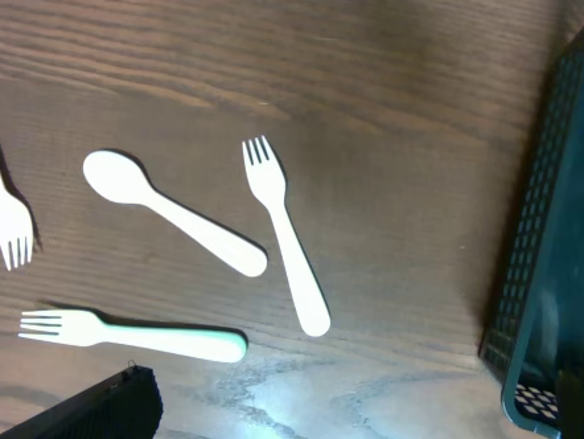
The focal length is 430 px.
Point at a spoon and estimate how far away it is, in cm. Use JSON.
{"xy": [116, 179], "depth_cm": 32.5}
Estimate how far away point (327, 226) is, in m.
0.337
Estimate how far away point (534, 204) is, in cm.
31.1
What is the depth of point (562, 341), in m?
0.343
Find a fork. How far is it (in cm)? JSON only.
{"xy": [8, 210], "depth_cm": 31.9}
